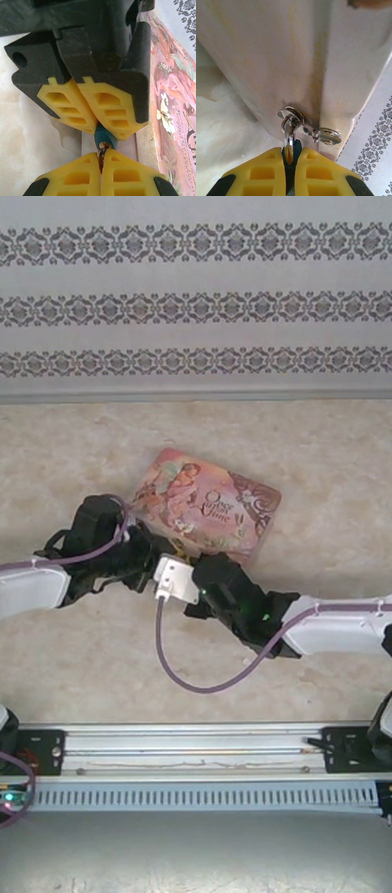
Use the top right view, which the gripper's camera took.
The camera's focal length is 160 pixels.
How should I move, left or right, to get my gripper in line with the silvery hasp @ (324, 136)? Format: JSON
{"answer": "right"}
